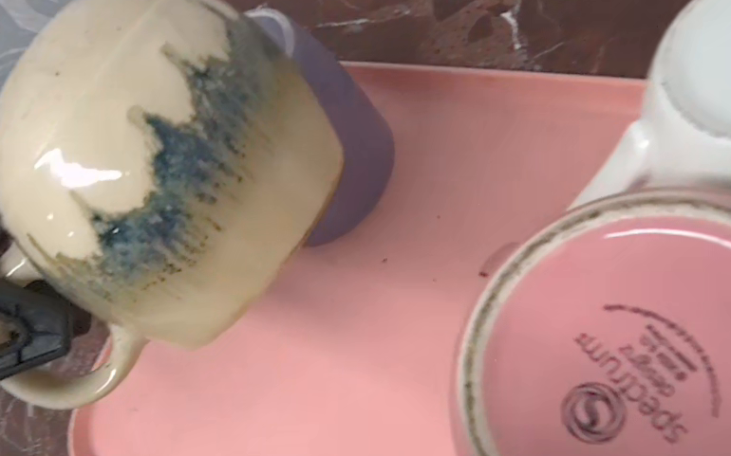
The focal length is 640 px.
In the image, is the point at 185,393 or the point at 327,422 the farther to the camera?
the point at 185,393

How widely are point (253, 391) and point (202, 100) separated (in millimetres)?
189

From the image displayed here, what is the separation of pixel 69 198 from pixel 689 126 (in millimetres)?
161

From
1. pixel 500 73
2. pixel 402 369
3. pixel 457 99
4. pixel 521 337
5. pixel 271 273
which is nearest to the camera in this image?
pixel 521 337

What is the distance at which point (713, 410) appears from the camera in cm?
12.5

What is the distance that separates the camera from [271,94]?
0.629 ft

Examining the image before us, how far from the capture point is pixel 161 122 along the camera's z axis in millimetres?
174

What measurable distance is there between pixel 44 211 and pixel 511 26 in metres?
0.259

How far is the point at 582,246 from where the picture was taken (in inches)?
5.91

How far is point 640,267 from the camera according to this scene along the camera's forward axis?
142 millimetres

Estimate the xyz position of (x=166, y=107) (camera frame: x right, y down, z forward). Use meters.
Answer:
(-0.055, -0.031, 0.174)

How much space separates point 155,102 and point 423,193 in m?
0.177

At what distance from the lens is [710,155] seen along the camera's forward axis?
162 millimetres

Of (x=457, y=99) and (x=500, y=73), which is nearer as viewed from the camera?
(x=500, y=73)

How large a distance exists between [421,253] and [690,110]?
16.2cm

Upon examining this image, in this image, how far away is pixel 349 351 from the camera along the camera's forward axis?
0.309 m

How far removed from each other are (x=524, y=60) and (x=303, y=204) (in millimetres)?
186

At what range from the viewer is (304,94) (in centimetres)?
20.4

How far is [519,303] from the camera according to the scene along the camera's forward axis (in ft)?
0.498

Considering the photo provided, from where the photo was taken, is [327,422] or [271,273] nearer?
[271,273]

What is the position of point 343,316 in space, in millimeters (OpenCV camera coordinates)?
(-13, 42, 320)

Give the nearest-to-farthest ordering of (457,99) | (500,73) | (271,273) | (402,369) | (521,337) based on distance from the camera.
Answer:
(521,337), (271,273), (402,369), (500,73), (457,99)

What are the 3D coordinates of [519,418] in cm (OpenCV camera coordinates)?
(3.3, 4.0, 14.2)
